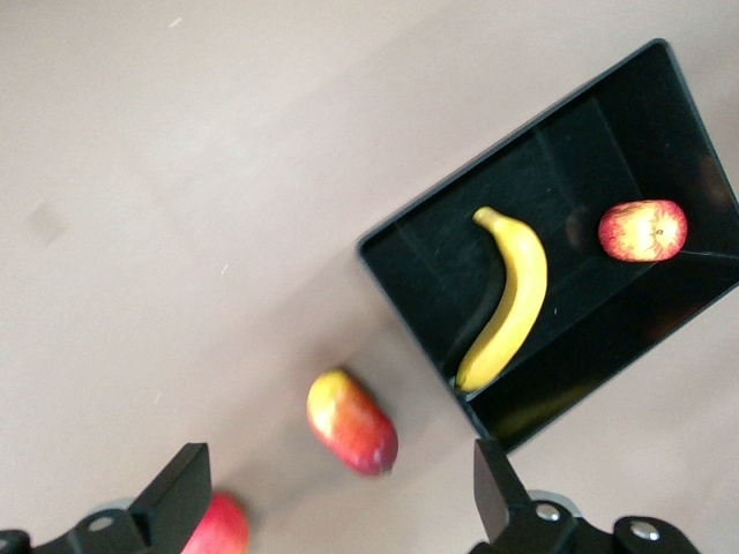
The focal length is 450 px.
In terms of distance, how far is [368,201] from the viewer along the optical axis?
0.451m

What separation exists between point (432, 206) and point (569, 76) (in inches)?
7.90

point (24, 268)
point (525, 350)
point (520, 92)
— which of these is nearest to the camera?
point (24, 268)

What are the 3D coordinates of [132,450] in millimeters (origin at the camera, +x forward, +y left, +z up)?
(446, 242, -169)

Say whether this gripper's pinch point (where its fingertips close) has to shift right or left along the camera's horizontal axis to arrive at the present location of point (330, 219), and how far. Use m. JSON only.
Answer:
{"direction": "left", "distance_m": 0.032}

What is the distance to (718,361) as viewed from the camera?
55.3 centimetres

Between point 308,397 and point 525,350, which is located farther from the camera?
point 525,350

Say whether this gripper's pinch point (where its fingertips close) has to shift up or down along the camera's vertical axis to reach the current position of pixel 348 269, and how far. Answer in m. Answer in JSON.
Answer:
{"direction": "up", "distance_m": 0.075}

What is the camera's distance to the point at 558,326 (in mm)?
510

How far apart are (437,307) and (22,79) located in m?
0.435

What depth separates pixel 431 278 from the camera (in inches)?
18.68

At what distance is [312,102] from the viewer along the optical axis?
0.428 m

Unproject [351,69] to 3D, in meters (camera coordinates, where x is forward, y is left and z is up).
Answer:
(0.430, 0.021, 0.205)

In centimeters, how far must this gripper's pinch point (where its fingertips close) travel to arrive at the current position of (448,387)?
26.4

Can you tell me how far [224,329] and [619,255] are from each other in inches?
16.36

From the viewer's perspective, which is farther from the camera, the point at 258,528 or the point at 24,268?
the point at 258,528

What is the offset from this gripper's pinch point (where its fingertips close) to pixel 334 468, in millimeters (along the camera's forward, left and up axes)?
(324, 32, -141)

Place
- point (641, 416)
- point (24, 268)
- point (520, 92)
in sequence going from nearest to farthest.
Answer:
point (24, 268) → point (520, 92) → point (641, 416)

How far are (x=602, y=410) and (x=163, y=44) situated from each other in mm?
610

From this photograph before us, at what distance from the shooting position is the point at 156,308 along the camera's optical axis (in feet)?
1.411

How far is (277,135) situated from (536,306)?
30.9cm

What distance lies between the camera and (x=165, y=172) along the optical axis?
1.360 ft

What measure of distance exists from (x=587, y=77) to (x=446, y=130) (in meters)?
0.166

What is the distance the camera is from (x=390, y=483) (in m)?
0.503

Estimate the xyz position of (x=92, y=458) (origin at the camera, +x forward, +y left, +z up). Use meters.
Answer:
(0.440, 0.278, -0.175)

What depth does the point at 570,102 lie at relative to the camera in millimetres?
470

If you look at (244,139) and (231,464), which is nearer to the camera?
(244,139)
